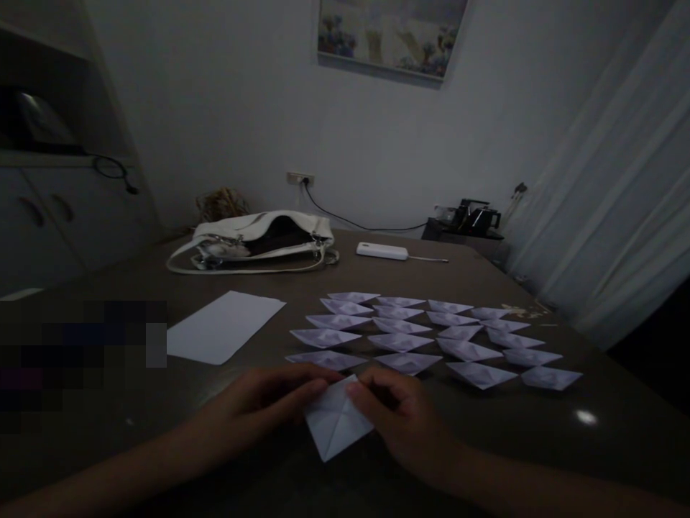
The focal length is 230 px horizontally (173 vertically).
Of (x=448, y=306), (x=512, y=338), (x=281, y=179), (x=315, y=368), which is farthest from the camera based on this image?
(x=281, y=179)

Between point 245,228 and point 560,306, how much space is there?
1327 mm

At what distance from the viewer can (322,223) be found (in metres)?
0.629

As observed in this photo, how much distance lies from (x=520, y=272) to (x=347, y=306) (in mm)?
1360

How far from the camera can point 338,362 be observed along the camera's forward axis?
0.280 meters

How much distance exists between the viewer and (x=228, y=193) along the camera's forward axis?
4.258 ft

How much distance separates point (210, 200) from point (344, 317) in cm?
129.6

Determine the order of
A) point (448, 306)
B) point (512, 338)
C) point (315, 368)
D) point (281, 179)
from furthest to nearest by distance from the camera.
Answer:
1. point (281, 179)
2. point (448, 306)
3. point (512, 338)
4. point (315, 368)

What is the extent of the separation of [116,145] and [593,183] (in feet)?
6.690

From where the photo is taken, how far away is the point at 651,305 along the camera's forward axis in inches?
24.63

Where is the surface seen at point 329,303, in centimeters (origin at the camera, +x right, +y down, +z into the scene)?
(-2.3, 9.8, 38.6)

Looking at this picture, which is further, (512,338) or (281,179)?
(281,179)

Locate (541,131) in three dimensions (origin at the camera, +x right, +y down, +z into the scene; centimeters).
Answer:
(111.1, -96.4, 115.6)

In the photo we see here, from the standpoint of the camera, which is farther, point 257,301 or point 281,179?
point 281,179

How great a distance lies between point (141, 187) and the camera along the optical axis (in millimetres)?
1187

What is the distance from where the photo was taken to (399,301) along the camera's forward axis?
0.407 m

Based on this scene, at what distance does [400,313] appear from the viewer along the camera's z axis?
14.78 inches

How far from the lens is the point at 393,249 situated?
656 mm

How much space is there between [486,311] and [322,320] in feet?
0.997

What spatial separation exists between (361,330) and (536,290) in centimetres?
124.8

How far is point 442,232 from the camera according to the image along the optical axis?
122.0 centimetres

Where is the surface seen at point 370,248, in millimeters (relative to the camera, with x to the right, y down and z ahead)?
(77, -40, 654)
